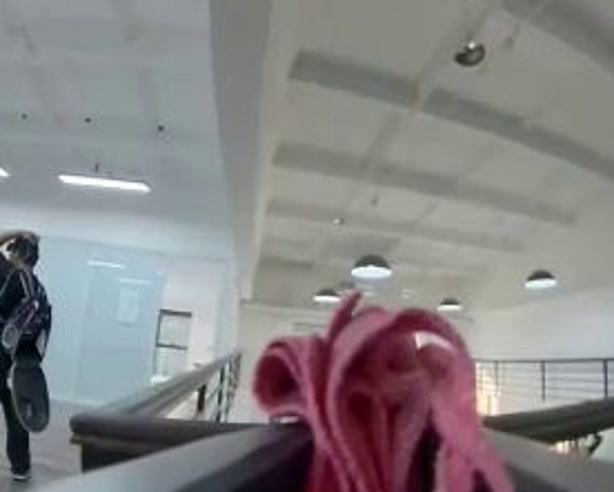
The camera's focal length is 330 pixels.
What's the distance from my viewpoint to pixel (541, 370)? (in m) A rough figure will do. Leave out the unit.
5.34
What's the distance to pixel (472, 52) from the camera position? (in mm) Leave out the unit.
1639
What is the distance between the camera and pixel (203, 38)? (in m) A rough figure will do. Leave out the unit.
2.81
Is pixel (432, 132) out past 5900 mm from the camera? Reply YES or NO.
NO
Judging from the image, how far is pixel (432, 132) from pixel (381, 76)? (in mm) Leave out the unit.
1079
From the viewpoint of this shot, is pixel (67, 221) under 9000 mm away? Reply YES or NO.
YES
